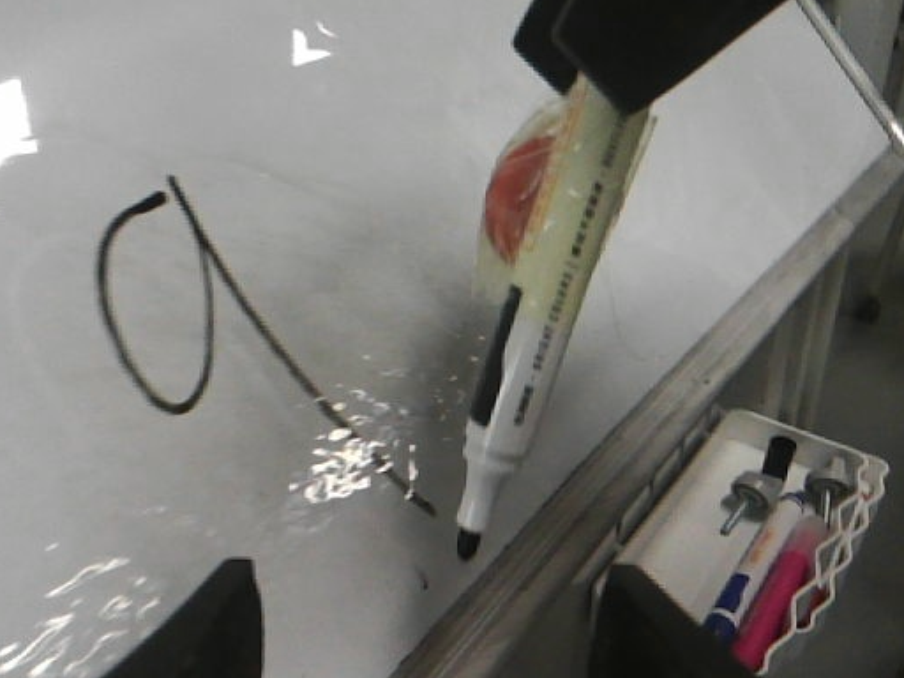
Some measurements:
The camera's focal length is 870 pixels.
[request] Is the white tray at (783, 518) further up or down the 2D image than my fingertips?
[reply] up
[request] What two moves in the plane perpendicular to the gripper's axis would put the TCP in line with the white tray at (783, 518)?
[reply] 8.1 in right, then 7.1 in down
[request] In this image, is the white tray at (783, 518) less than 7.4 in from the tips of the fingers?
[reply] no
